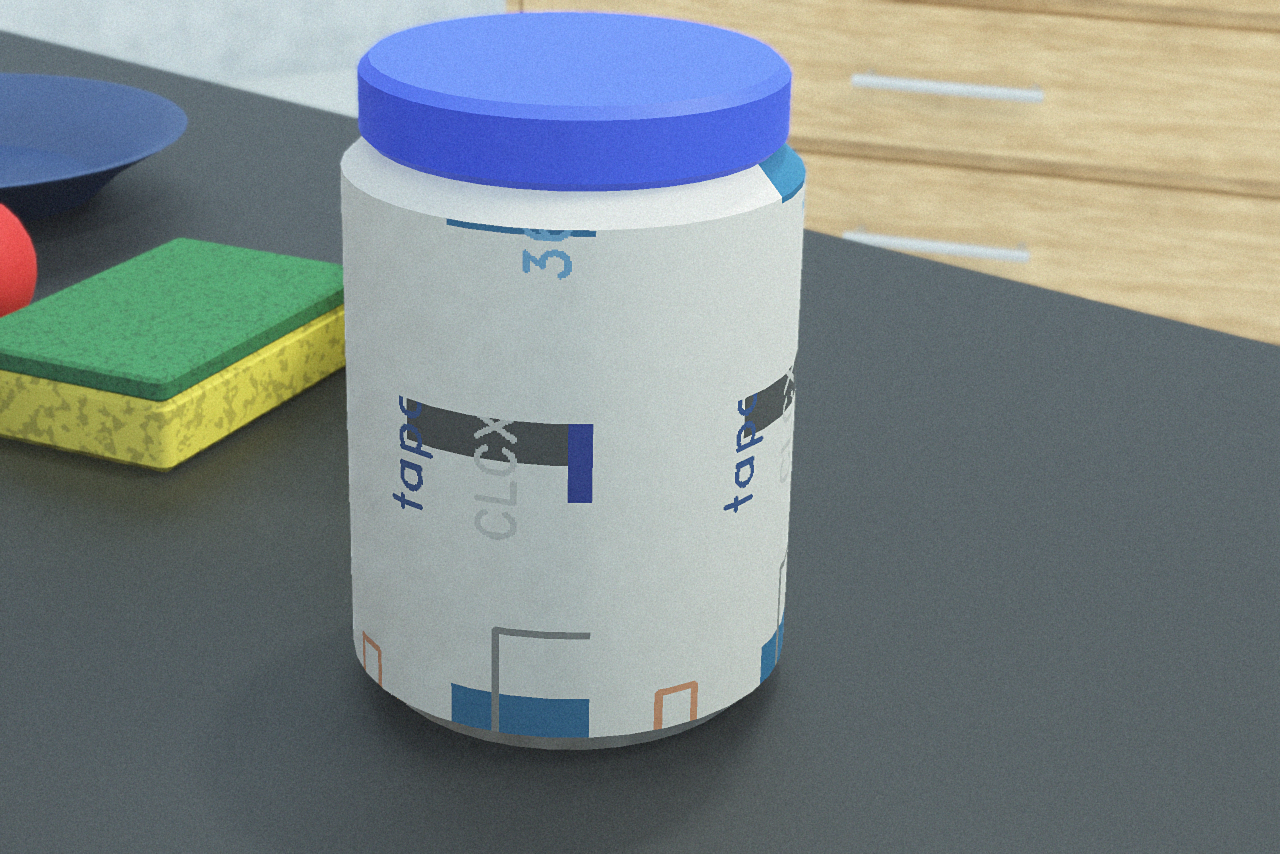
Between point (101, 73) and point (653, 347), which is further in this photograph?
point (101, 73)

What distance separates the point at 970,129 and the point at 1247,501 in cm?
148.6

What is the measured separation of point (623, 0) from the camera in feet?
6.747

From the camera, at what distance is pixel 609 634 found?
42.2 centimetres

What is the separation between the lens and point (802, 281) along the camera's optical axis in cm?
69.8

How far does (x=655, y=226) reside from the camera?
395 millimetres

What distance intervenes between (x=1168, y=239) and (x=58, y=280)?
145.0cm

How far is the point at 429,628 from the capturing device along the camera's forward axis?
1.408 feet

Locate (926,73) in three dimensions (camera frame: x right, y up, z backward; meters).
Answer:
(0.246, 0.303, -2.000)

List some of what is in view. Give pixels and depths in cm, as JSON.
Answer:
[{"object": "sponge", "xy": [169, 351], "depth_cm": 56.1}]

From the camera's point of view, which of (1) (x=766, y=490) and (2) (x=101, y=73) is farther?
(2) (x=101, y=73)

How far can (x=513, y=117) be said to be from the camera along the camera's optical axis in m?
0.390

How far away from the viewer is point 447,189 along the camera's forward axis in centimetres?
40.0

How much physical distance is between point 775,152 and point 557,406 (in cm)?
6.3

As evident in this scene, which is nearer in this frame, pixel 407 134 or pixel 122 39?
pixel 407 134

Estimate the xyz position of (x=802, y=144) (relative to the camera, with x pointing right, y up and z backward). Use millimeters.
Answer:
(144, 251, -2068)

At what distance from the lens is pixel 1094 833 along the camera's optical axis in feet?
1.355

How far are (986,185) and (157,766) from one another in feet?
5.448
